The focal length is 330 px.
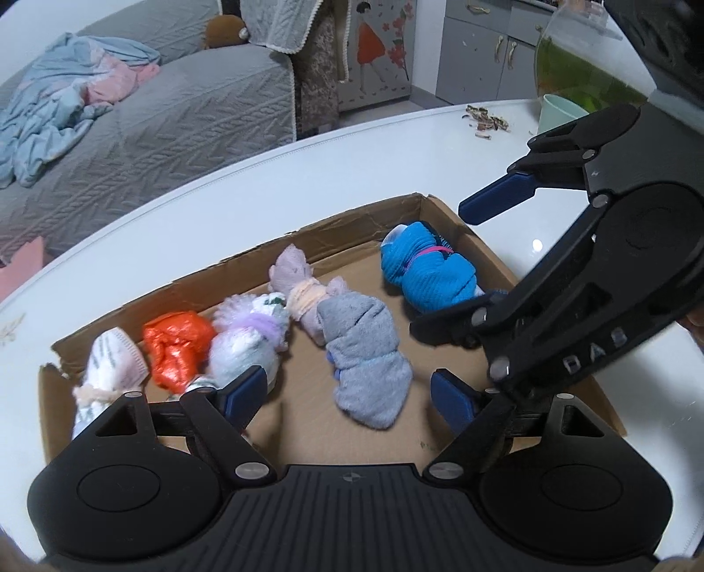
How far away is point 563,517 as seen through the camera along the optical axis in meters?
0.038

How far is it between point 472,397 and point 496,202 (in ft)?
0.376

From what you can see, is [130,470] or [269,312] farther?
[269,312]

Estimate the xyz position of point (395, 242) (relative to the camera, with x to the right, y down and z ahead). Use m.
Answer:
(0.026, -0.032, 0.198)

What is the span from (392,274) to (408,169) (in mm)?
160

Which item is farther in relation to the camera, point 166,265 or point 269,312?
point 166,265

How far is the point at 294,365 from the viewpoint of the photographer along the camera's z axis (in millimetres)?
190

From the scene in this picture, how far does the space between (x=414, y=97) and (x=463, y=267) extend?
141.7cm

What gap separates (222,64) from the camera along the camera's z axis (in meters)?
0.736

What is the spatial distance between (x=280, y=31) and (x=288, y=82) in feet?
0.551

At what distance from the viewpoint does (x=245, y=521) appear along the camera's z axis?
43 millimetres

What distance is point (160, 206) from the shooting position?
0.925ft

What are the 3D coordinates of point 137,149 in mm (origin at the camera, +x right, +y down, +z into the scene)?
(-571, -385, 669)

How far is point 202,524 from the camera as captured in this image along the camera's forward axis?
0.041 meters

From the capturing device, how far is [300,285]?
0.192 m

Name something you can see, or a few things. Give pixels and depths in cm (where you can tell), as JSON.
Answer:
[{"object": "pale green cup", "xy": [561, 115], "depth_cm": 27.6}, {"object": "fish bowl", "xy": [585, 57]}, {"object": "shallow cardboard box", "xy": [365, 218], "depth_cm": 21.5}]

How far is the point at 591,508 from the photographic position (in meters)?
0.038

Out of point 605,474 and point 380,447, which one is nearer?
point 605,474
